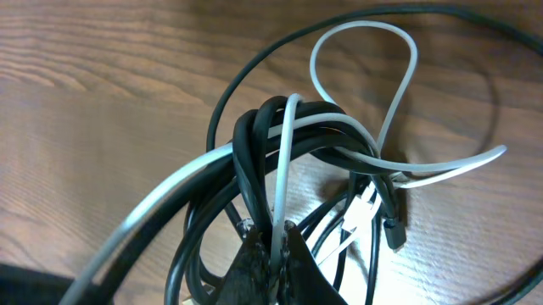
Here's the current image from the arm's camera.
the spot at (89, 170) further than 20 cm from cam yes
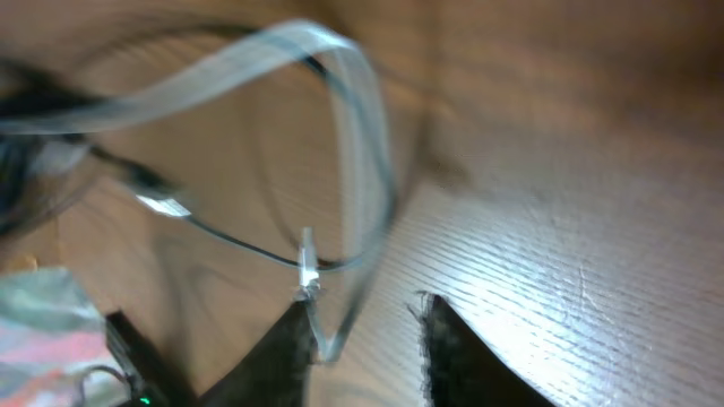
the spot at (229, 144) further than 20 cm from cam yes
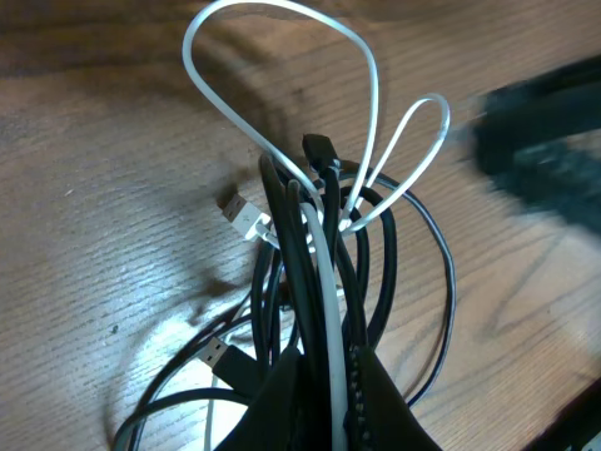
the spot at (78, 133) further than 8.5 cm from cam yes
